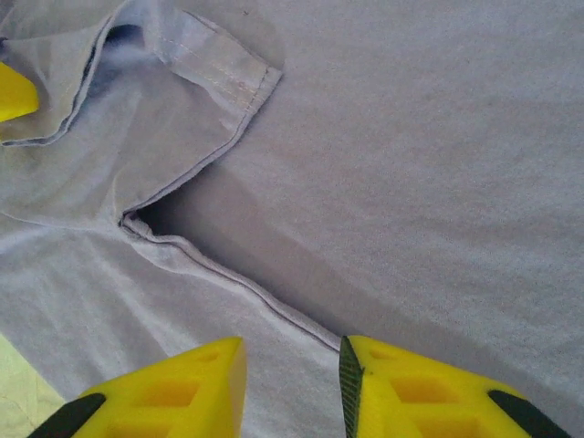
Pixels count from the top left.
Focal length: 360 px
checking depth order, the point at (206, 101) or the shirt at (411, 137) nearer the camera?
the shirt at (411, 137)

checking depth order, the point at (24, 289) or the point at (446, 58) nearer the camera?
the point at (446, 58)

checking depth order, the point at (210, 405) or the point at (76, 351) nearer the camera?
the point at (210, 405)

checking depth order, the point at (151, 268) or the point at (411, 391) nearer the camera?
the point at (411, 391)

